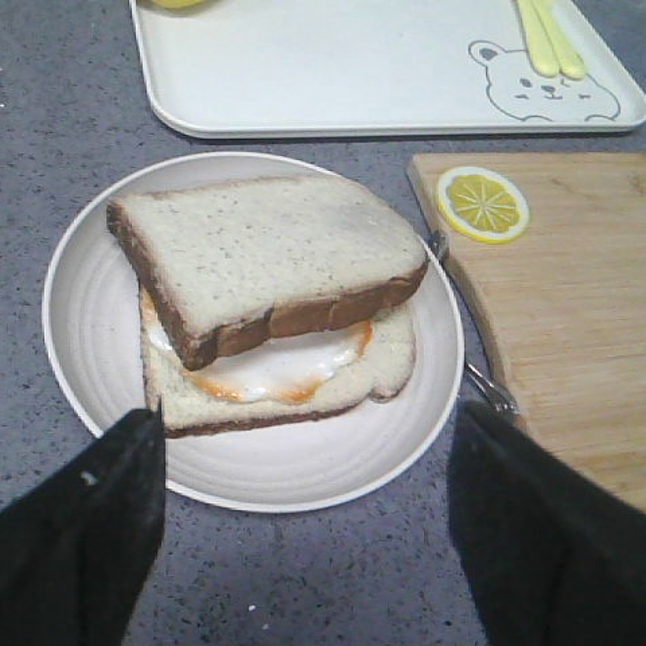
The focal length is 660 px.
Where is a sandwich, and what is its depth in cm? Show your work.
Position in the image: (279, 281)
Endpoints: (140, 317), (420, 281)
Size in the image = sqrt((420 - 140)**2 + (317 - 281)**2) = 282 px
Physical size ~ 13.1 cm
Distance = focal length * physical size / size in the image = 660 * 13.1 / 282 = 30.7 cm
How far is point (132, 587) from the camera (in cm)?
9.7
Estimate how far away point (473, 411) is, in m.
0.107
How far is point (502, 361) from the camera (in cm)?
34.0
